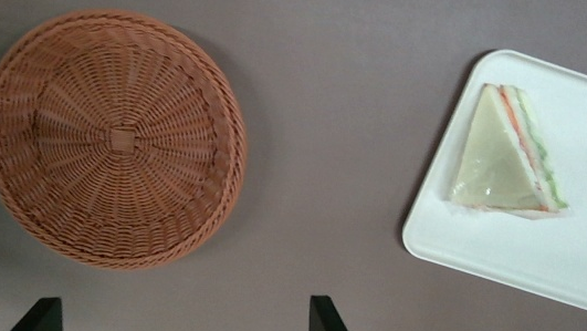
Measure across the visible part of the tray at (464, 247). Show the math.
True size: about 26.9 cm
Edge pixels: (495, 282), (561, 68)
Size in the image = sqrt((561 - 495)^2 + (282 - 68)^2) = 224 px
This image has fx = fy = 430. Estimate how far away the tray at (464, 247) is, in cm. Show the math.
Depth = focal length * true size / size in the image = 430 * 26.9 / 224 = 51.6 cm
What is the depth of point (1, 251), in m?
0.561
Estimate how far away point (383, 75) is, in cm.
48.9
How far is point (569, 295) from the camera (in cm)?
53.6
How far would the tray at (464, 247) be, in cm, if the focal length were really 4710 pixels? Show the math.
Depth = focal length * true size / size in the image = 4710 * 26.9 / 224 = 565.6 cm
